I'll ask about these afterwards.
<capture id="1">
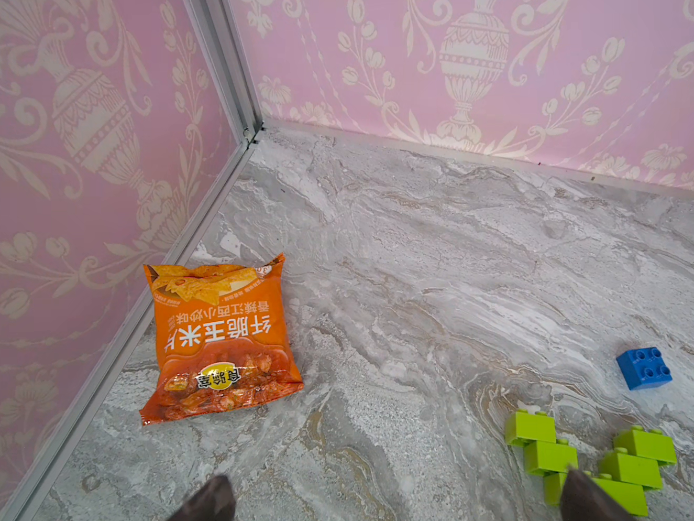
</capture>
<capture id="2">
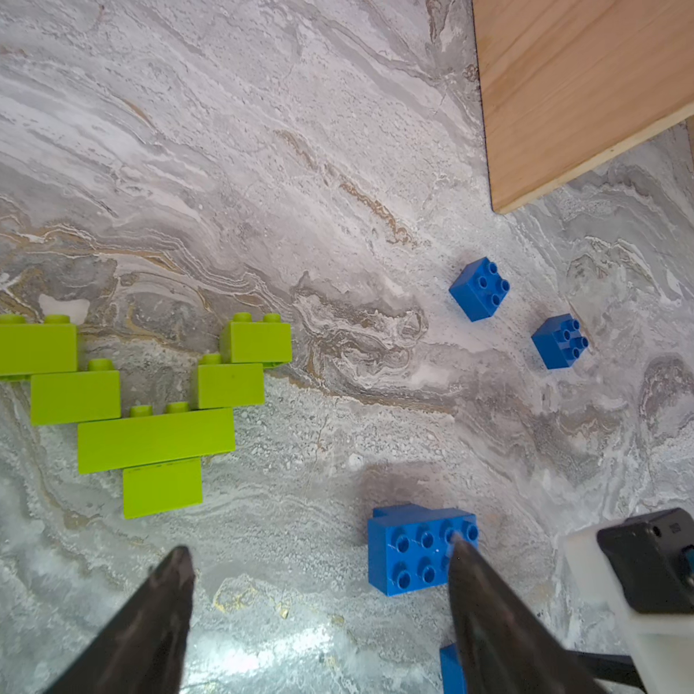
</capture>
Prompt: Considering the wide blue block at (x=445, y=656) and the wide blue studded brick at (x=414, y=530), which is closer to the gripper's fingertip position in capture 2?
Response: wide blue studded brick

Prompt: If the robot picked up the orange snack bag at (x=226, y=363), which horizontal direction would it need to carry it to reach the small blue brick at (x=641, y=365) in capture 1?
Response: right

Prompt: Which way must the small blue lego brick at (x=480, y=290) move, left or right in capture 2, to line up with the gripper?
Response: left

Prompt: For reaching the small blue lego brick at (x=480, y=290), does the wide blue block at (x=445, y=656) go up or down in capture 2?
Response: up

